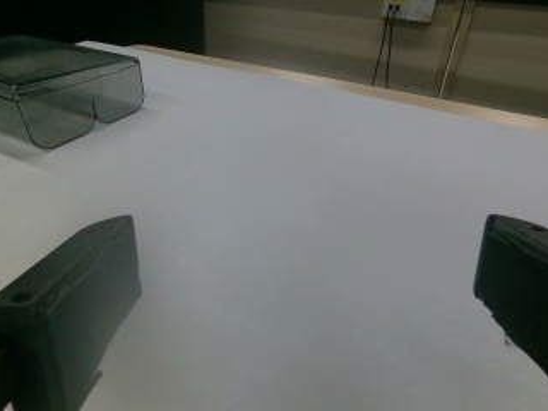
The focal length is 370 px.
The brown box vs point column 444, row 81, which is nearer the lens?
I can't spot any brown box.

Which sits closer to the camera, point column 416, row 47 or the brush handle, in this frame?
I don't see the brush handle anywhere in the frame.

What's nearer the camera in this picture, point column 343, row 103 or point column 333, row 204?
Point column 333, row 204 sits closer.

